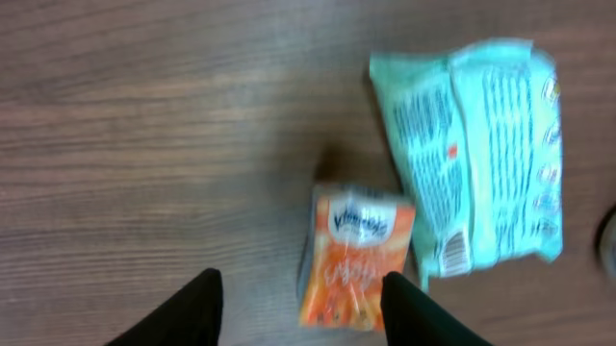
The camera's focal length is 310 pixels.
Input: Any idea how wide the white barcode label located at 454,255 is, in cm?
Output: Around 1.5 cm, I'd say.
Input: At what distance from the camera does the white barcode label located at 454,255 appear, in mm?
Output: Close to 163 mm.
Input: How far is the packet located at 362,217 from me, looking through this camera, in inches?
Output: Approximately 5.6 in.
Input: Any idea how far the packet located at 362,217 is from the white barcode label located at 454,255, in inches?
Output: Close to 2.4 in.
